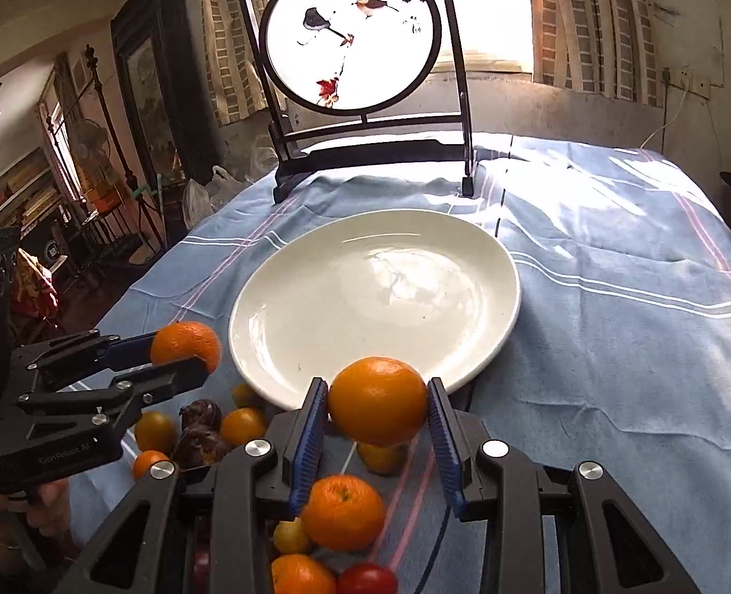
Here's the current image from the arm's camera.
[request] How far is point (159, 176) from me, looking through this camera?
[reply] roughly 153.4 centimetres
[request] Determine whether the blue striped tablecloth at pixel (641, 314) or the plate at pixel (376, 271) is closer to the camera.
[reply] the blue striped tablecloth
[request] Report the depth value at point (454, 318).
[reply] roughly 26.4 centimetres
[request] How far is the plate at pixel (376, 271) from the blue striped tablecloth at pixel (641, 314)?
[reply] roughly 27.2 centimetres
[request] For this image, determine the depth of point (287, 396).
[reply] roughly 22.0 centimetres
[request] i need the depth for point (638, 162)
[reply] roughly 45.1 centimetres
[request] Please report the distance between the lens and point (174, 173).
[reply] roughly 150.1 centimetres
